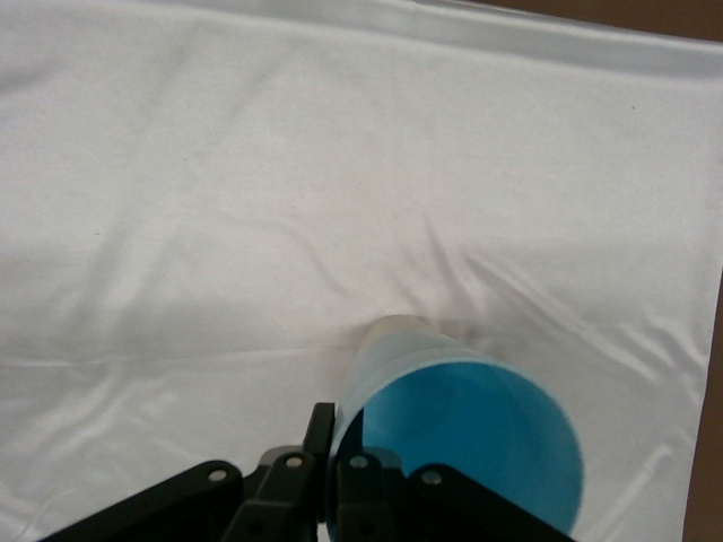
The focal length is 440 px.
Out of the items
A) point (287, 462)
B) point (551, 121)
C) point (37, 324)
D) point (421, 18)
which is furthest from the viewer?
point (551, 121)

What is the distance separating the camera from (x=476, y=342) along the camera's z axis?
483 mm

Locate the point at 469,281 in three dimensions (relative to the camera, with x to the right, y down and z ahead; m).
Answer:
(0.112, 0.006, 0.472)

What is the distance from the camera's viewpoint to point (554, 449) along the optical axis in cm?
15.1

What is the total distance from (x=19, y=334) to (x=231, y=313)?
7.23 inches

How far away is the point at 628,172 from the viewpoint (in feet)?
1.61

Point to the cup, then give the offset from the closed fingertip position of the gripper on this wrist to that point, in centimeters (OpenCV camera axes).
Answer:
(463, 429), offset (5.5, 0.7, 3.3)

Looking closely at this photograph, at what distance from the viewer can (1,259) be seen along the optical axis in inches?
14.86

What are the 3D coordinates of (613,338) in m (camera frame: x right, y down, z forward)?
(0.297, 0.074, 0.519)

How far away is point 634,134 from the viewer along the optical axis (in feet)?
1.59

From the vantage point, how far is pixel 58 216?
38.2 centimetres

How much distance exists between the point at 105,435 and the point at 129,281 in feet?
0.50

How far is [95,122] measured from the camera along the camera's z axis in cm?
37.7

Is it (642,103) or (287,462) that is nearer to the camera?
(287,462)

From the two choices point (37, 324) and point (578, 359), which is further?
point (578, 359)

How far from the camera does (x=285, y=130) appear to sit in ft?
1.35

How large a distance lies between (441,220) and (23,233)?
0.39m

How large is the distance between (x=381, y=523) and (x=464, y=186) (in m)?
0.41
